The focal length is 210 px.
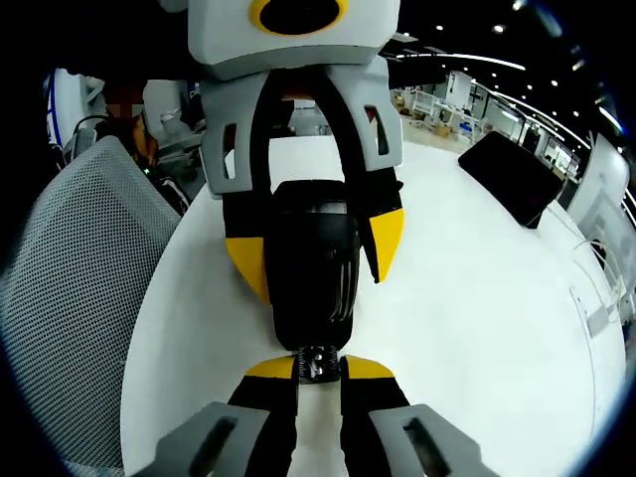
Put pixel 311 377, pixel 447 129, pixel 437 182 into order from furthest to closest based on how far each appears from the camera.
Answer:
pixel 447 129, pixel 437 182, pixel 311 377

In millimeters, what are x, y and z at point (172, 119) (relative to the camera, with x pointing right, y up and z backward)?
(-827, 744, -797)

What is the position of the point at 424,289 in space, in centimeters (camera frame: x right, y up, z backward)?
(9.0, -3.3, -16.2)

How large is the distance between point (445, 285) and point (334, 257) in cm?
13.2

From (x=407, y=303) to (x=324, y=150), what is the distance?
0.337m

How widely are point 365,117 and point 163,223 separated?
0.866 feet

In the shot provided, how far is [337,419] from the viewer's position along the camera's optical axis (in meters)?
0.101

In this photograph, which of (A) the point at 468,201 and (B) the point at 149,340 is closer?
(B) the point at 149,340

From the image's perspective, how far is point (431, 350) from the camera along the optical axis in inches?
5.04

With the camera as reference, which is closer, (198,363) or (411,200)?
(198,363)

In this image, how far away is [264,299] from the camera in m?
0.127

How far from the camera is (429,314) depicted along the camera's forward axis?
0.147 metres

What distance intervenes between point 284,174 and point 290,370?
0.289 meters

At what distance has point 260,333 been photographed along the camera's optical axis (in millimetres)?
140

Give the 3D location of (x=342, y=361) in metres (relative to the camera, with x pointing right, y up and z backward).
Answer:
(0.012, -0.058, -0.101)

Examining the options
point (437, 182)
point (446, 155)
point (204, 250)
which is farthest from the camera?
point (446, 155)

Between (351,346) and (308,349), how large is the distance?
34 millimetres

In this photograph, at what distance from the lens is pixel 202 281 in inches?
6.61

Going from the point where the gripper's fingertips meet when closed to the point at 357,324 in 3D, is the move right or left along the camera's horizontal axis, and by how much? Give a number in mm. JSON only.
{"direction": "right", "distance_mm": 24}

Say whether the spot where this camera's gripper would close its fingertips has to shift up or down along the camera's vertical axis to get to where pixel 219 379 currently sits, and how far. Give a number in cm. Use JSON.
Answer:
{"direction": "down", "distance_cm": 2.7}

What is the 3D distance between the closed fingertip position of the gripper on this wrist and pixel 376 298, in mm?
59

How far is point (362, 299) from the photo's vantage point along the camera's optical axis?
0.522 ft

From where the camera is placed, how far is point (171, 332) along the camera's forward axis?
0.133 meters

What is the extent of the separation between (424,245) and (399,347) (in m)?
0.109

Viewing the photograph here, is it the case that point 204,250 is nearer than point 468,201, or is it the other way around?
point 204,250

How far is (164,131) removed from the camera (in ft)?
2.747

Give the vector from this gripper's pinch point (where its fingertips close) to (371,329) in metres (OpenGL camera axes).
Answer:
(0.034, 0.005, -0.017)
